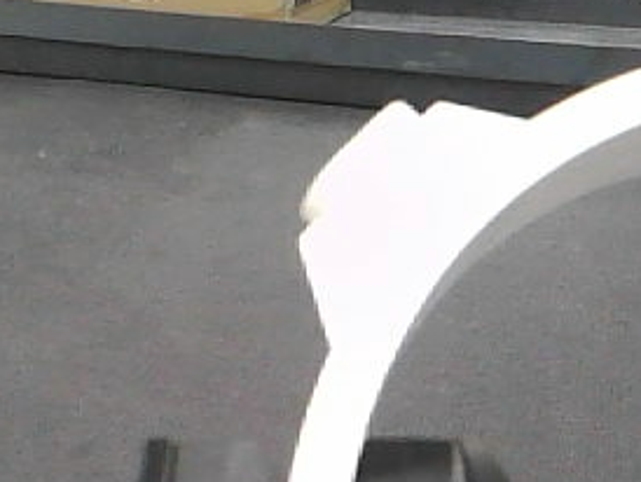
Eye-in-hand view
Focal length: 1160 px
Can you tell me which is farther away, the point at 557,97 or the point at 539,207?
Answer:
the point at 557,97
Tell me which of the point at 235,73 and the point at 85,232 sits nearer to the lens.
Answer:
the point at 85,232
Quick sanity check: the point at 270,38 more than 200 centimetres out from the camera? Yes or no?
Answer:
no
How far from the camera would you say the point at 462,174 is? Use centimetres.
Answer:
12.4 centimetres
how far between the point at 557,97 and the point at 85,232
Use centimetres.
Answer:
41.5 centimetres
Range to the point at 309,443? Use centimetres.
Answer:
10.5 centimetres
